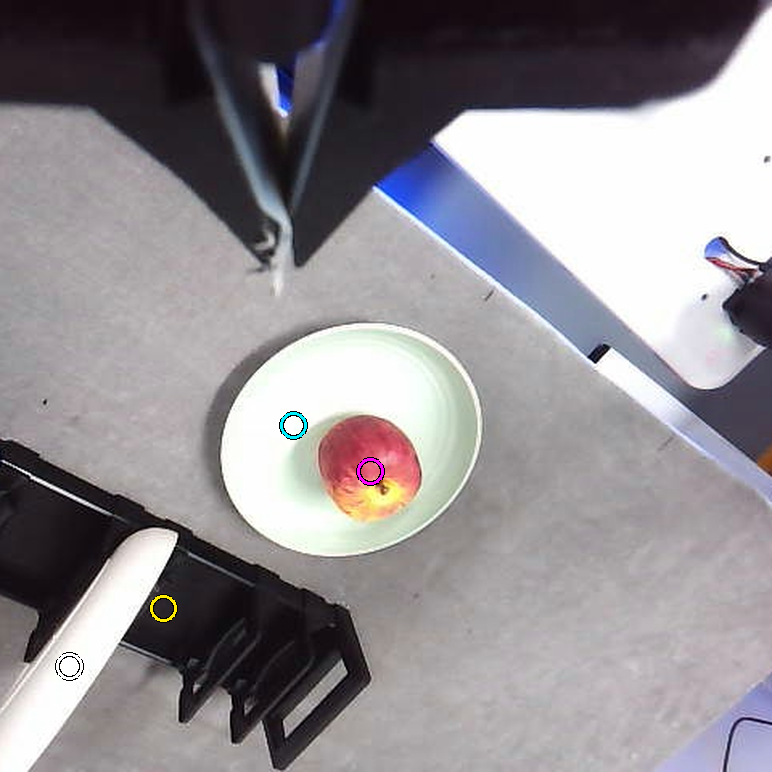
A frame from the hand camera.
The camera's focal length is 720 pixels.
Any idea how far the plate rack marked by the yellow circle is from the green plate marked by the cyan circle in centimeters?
roughly 19.7 cm
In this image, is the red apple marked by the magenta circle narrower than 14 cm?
yes
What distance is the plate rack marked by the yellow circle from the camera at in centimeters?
roughly 60.5 cm
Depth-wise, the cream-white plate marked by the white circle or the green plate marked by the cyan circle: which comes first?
the cream-white plate
